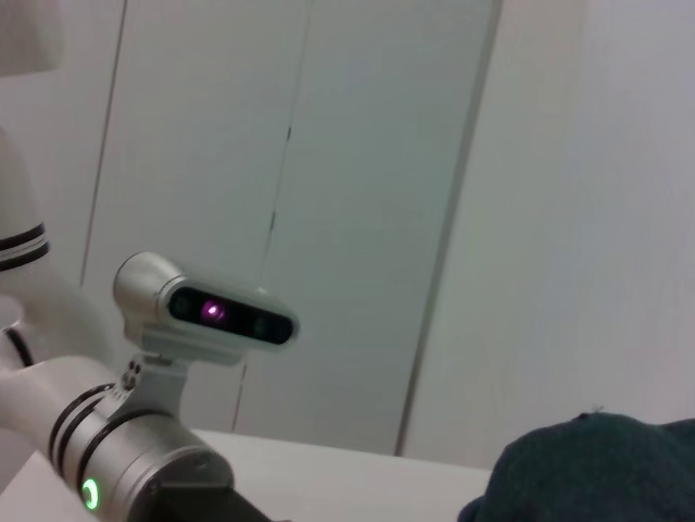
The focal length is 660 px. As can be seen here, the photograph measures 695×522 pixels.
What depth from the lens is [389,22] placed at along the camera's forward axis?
119.3 centimetres

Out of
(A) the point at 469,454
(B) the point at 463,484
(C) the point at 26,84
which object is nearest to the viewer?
(B) the point at 463,484

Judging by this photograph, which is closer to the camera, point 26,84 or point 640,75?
point 640,75

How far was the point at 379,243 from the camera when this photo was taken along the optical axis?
1.252 m

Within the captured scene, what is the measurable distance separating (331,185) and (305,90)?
178 millimetres

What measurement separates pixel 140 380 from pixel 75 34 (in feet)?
3.510

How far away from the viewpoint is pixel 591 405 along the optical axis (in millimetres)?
724

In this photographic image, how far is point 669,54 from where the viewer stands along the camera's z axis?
688mm

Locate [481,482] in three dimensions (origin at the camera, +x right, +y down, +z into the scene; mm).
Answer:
(140, 241, 729)

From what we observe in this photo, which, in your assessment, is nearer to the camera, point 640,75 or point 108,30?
point 640,75

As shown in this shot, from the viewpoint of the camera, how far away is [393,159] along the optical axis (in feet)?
4.027

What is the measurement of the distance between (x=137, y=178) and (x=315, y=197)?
1.123 feet

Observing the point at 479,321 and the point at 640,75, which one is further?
the point at 479,321

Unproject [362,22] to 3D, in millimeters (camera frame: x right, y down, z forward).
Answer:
(13, -435, 1192)

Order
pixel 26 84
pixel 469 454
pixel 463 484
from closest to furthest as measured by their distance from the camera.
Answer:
pixel 463 484 → pixel 469 454 → pixel 26 84

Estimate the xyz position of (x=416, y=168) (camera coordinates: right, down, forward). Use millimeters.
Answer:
(116, -179, 1230)

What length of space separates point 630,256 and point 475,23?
25.95 inches

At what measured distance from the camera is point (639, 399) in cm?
65.1

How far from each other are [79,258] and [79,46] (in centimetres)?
39.4

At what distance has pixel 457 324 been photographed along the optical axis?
3.712ft

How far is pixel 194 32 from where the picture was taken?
1.195 meters

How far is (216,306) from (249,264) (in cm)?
94.7

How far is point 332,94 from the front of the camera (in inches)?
47.65
